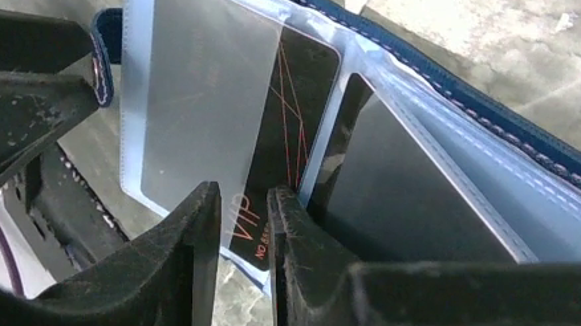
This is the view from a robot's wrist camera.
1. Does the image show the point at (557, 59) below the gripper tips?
no
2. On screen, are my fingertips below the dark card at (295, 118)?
yes
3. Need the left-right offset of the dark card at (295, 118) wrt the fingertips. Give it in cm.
right by 1.1
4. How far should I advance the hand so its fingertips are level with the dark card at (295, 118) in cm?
0.5
